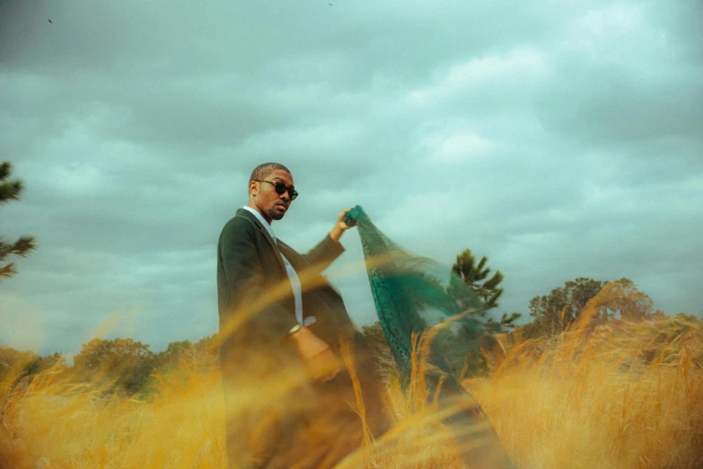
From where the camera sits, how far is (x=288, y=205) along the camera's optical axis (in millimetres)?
2650

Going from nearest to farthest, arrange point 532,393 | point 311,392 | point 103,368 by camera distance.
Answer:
point 311,392
point 532,393
point 103,368

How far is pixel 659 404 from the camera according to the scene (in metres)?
2.94

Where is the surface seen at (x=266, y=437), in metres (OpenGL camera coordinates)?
(-0.39, -0.93, -2.19)

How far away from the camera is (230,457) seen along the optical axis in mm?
2303

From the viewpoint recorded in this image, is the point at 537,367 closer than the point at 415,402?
No

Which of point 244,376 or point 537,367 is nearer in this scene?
point 244,376

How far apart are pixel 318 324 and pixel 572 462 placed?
5.43ft

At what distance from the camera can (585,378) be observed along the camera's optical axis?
3.10 metres

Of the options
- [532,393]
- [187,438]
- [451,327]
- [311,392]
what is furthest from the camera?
[187,438]

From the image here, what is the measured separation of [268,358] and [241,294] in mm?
324

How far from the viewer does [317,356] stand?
2.04 m

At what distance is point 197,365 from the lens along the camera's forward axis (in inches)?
146

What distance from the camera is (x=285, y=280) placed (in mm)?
2393

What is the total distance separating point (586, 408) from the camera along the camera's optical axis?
117 inches

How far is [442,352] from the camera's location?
2.51 meters

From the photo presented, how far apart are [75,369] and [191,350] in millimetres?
1738

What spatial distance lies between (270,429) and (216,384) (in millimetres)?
1783

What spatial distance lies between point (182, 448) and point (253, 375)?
6.27ft

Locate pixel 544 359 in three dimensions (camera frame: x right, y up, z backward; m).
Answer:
(1.34, -0.87, -3.30)

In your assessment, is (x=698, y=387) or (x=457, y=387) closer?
(x=457, y=387)

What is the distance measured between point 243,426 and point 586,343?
240 centimetres

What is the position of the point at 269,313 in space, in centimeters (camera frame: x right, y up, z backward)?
(-37, -35, -213)
